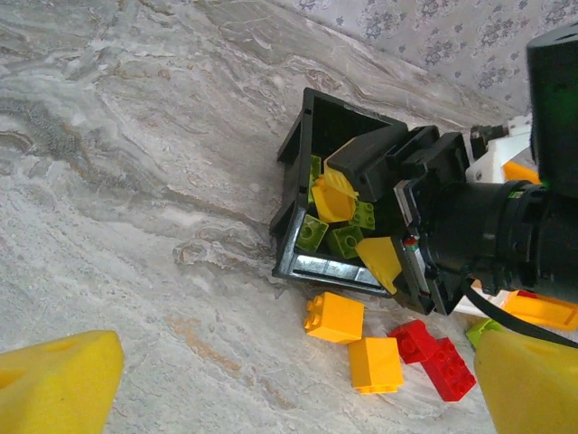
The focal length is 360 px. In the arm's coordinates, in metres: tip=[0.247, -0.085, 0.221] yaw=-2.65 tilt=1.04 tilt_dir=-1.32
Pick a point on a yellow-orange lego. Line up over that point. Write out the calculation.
Yellow-orange lego: at (334, 320)
Where the gripper would land: (191, 402)
Gap right in the picture ≈ 0.104 m
Gap up in the picture ≈ 0.062 m
Picture right, in the arm's axes = (cos(yaw), sin(yaw)) = (cos(-2.65), sin(-2.65)) = (-0.882, -0.472)
Picture up, in the arm's axes = (-sin(yaw), cos(yaw)) = (0.472, -0.882)
Move = gap right · picture right + gap up · picture up = 0.104 · (-0.882, -0.472) + 0.062 · (0.472, -0.882) = (-0.062, -0.104) m
New position = tip + move = (0.247, -0.085) + (-0.062, -0.104) = (0.185, -0.189) m
Distance to move = √((-0.062)² + (-0.104)²) = 0.121 m
Lined up to begin with (within 0.02 m)? 0.121 ≥ 0.02, so no
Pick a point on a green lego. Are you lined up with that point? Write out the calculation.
Green lego: at (344, 239)
Where the gripper would land: (191, 402)
Gap right in the picture ≈ 0.122 m
Gap up in the picture ≈ 0.145 m
Picture right, in the arm's axes = (cos(yaw), sin(yaw)) = (cos(-2.65), sin(-2.65)) = (-0.882, -0.472)
Picture up, in the arm's axes = (-sin(yaw), cos(yaw)) = (0.472, -0.882)
Move = gap right · picture right + gap up · picture up = 0.122 · (-0.882, -0.472) + 0.145 · (0.472, -0.882) = (-0.039, -0.185) m
New position = tip + move = (0.247, -0.085) + (-0.039, -0.185) = (0.208, -0.270) m
Distance to move = √((-0.039)² + (-0.185)²) = 0.189 m
Lined up (within 0.02 m)? 0.189 ≥ 0.02, so no
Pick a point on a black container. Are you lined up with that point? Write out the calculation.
Black container: at (328, 122)
Where the gripper would land: (191, 402)
Gap right in the picture ≈ 0.094 m
Gap up in the picture ≈ 0.260 m
Picture right, in the arm's axes = (cos(yaw), sin(yaw)) = (cos(-2.65), sin(-2.65)) = (-0.882, -0.472)
Picture up, in the arm's axes = (-sin(yaw), cos(yaw)) = (0.472, -0.882)
Move = gap right · picture right + gap up · picture up = 0.094 · (-0.882, -0.472) + 0.260 · (0.472, -0.882) = (0.040, -0.274) m
New position = tip + move = (0.247, -0.085) + (0.040, -0.274) = (0.287, -0.359) m
Distance to move = √(0.040² + (-0.274)²) = 0.277 m
Lined up (within 0.02 m)? 0.277 ≥ 0.02, so no
